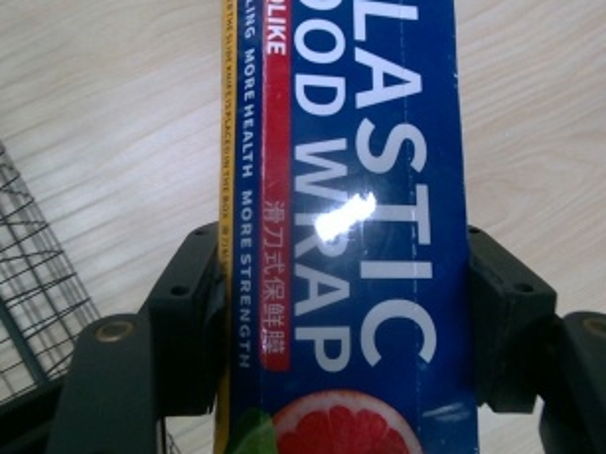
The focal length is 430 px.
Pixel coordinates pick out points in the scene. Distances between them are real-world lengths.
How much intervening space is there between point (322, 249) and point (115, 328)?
0.124 feet

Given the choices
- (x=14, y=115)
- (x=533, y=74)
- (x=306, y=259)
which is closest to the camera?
(x=306, y=259)

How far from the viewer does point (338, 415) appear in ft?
0.246

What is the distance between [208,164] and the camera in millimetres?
243

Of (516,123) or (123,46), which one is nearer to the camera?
(123,46)

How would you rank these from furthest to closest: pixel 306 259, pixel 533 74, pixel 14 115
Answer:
pixel 533 74, pixel 14 115, pixel 306 259

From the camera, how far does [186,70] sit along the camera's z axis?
23.8cm

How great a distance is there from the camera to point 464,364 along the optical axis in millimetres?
82

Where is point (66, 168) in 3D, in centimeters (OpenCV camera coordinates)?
(-13.1, -3.2, 23.3)

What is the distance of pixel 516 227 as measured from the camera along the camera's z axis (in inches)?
10.80

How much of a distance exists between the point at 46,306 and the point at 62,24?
155mm

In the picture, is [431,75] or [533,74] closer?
[431,75]

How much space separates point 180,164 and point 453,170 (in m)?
0.184

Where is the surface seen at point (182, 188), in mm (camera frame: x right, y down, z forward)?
(-69, -22, 242)

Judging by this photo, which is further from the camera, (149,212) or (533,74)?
(533,74)

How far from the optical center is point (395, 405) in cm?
7.7

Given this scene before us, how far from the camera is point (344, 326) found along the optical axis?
7.8 cm

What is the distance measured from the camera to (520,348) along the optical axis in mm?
74

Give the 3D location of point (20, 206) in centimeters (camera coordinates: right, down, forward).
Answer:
(-15.5, -1.1, 23.0)

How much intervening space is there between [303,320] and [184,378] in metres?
0.023

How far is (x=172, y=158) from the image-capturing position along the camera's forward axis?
0.240 meters

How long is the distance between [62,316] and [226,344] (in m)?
0.200

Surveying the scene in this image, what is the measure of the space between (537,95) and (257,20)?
0.802 ft
